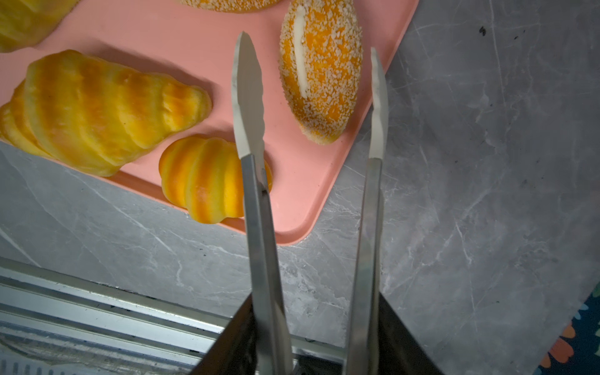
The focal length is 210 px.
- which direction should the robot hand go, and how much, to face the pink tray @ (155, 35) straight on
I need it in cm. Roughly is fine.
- 13 centimeters left, 11 centimeters up
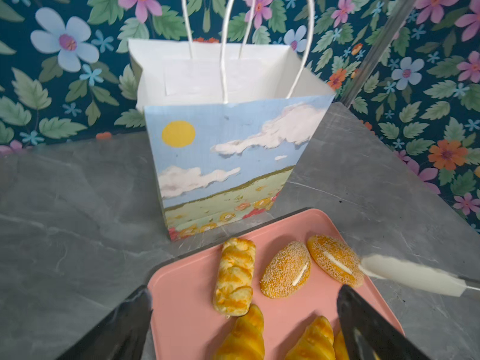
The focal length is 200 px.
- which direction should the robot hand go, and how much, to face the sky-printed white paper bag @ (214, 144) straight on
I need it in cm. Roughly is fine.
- 3 centimeters left, 3 centimeters up
